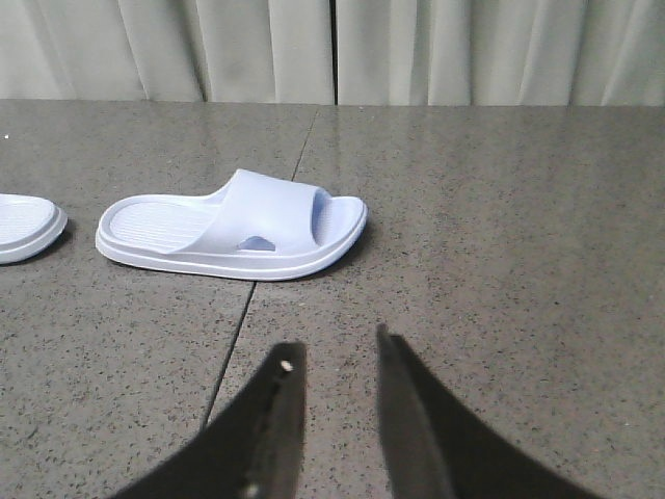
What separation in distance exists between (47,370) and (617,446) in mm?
364

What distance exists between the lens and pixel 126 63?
0.749 meters

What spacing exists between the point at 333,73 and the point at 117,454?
57.3 cm

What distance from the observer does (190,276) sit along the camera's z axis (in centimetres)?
43.4

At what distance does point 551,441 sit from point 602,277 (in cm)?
17.2

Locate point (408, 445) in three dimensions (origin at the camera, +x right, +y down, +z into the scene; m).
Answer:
(0.015, 0.039, 0.098)

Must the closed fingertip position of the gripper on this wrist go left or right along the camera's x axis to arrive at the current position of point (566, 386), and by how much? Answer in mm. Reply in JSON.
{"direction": "right", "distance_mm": 148}

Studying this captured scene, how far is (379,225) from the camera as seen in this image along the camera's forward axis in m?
0.489

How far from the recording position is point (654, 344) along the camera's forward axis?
0.355 meters

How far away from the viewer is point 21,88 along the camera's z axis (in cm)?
79.9

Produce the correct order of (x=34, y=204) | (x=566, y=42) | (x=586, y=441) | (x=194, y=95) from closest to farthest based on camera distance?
(x=586, y=441) < (x=34, y=204) < (x=566, y=42) < (x=194, y=95)

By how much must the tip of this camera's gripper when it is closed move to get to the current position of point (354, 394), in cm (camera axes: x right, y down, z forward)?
(1.3, 6.9, 21.3)

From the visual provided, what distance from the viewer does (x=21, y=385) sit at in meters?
0.345

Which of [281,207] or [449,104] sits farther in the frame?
[449,104]

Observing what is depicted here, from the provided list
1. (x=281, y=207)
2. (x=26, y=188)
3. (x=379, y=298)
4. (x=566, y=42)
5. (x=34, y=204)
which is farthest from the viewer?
(x=566, y=42)

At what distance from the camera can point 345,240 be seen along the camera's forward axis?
42.6 centimetres

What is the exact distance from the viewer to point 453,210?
0.505 m

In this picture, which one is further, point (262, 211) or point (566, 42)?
point (566, 42)

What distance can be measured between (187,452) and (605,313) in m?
0.382

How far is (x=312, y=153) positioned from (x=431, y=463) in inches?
22.00

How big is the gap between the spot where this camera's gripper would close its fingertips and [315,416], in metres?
0.216

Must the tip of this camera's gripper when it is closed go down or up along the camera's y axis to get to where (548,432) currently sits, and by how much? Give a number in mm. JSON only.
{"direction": "down", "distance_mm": 82}

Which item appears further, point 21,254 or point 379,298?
point 21,254

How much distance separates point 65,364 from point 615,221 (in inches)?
18.76

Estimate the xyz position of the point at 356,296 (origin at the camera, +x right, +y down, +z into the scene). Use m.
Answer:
(0.022, 0.047, 0.406)

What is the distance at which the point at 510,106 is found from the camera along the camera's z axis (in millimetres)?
723

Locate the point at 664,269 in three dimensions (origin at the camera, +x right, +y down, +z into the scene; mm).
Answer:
(273, 26, 421)
